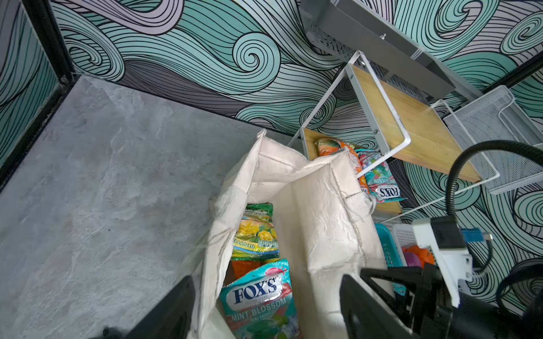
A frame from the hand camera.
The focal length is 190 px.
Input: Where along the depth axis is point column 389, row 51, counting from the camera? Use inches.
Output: Depth: 14.3 in.
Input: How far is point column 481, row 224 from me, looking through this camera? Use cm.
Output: Estimated at 62.7 cm.
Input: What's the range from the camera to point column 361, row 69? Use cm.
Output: Depth: 37.3 cm.
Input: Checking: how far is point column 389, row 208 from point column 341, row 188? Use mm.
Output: Looks like 294 mm.
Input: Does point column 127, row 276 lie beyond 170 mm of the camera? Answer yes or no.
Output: yes
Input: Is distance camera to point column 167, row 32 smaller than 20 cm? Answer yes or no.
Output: no
